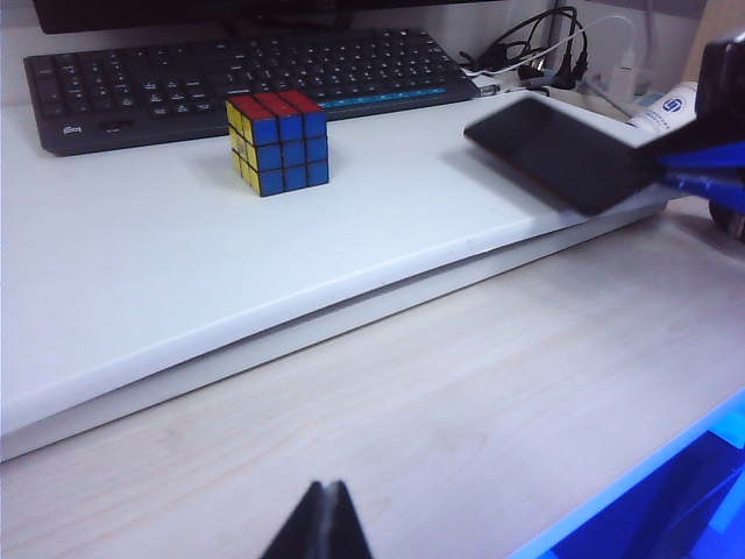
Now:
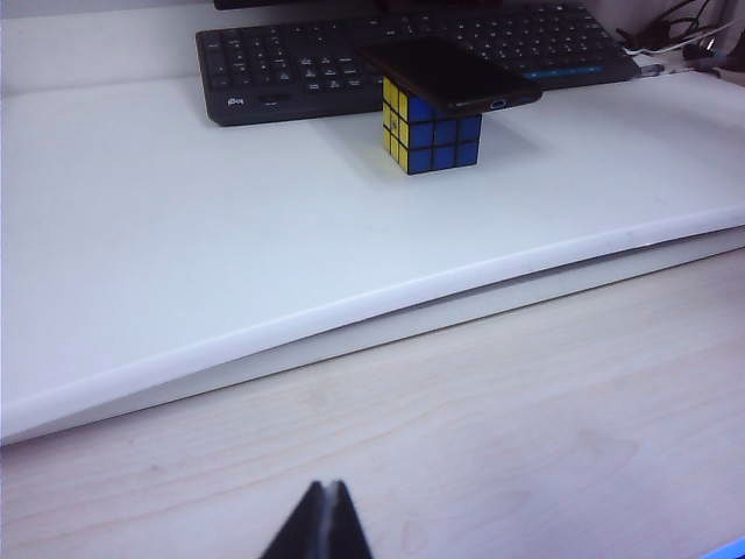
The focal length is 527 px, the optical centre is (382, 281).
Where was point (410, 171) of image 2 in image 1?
[263, 193]
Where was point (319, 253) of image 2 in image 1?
[166, 284]
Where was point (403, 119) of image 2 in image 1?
[249, 142]
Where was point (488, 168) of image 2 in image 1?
[340, 186]
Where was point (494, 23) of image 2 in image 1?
[342, 48]
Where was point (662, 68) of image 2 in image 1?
[498, 87]
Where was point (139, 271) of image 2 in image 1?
out of view
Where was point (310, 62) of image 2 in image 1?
[154, 87]
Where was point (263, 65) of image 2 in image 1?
[103, 91]
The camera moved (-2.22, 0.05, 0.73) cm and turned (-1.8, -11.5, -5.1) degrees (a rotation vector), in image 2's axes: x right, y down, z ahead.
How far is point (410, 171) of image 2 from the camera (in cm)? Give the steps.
Same point in image 1: (263, 193)
Lens distortion: small
Corrected for the turn = (263, 193) rotated by (1.8, 11.5, 5.1) degrees = (379, 173)
Shift in x = 379 - 410 = -31 px
Pixels from centre = 379 - 382 = -3 px
Depth = (focal length * move right - pixels from centre * move ahead) / shift = (527 * (-2.22) - (-3) * 0.73) / (-31) = (-1169.94 - (-2.19)) / (-31) = -1167.75 / (-31) = 37.7 cm
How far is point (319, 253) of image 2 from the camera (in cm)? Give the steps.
Same point in image 1: (166, 284)
Lens distortion: small
Corrected for the turn = (166, 284) rotated by (1.8, 11.5, 5.1) degrees = (283, 254)
Shift in x = 283 - 319 = -36 px
Pixels from centre = 283 - 382 = -99 px
Depth = (focal length * move right - pixels from centre * move ahead) / shift = (527 * (-2.22) - (-99) * 0.73) / (-36) = (-1169.94 - (-72.27)) / (-36) = -1097.67 / (-36) = 30.5 cm
